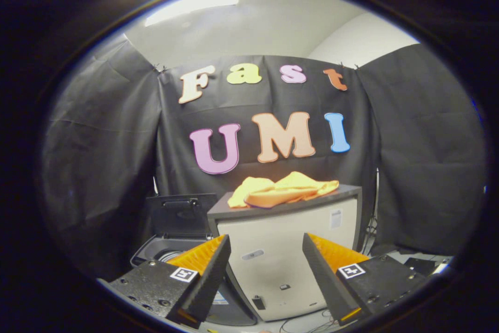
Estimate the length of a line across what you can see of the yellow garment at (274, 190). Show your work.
Actual size ~ 27.7 cm
Edge pixels: (232, 196), (338, 182)
Apparent size = sqrt((338 - 232)**2 + (196 - 182)**2) = 107 px
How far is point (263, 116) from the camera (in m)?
0.78
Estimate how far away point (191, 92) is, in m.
0.75
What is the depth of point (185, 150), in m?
0.79
